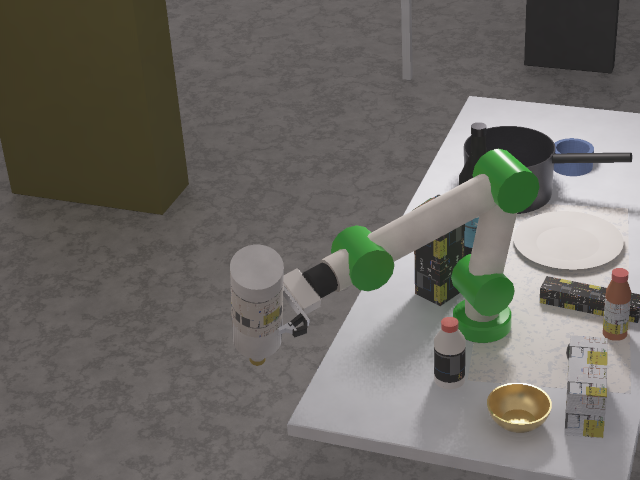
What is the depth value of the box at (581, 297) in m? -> 2.41 metres
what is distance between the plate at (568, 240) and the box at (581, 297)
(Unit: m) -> 0.25 metres
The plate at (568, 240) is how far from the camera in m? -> 2.63 metres
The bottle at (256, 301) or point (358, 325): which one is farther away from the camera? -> point (358, 325)
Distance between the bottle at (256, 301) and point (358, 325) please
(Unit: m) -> 0.42 metres
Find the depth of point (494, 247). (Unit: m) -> 2.27 metres
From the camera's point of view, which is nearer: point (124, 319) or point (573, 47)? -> point (124, 319)
